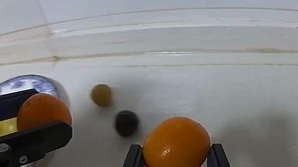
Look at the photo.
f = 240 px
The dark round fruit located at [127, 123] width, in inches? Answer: Close to 1.1 in.
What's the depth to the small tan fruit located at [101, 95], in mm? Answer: About 265 mm from the camera.
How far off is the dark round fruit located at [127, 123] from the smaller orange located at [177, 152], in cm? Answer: Approximately 13.6 cm.
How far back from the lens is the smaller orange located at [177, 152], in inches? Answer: Maybe 4.2 in.
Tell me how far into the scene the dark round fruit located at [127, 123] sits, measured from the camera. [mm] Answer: I'd estimate 233 mm.
